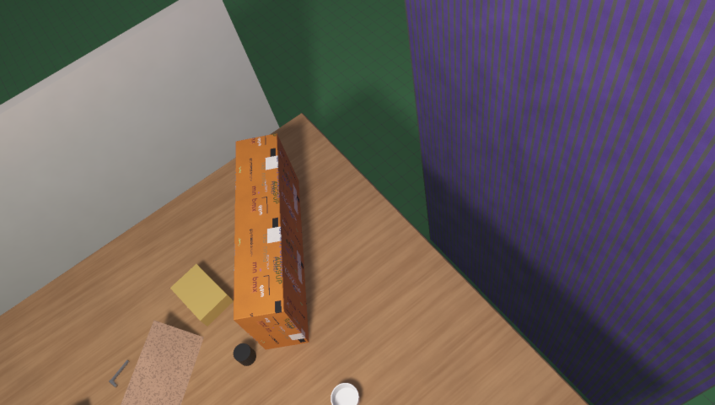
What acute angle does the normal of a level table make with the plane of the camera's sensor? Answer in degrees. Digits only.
57
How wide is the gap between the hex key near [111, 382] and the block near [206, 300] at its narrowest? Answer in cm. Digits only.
9.9
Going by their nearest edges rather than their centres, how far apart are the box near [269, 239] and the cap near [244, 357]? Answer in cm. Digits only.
1.3
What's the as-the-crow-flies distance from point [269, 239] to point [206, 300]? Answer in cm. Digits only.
14.7
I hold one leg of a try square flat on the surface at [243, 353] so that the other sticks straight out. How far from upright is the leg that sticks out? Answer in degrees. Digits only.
0
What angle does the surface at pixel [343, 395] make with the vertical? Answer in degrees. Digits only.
89
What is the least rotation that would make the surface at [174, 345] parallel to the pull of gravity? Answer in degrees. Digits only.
46
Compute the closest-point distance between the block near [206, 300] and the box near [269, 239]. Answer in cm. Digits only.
4.3
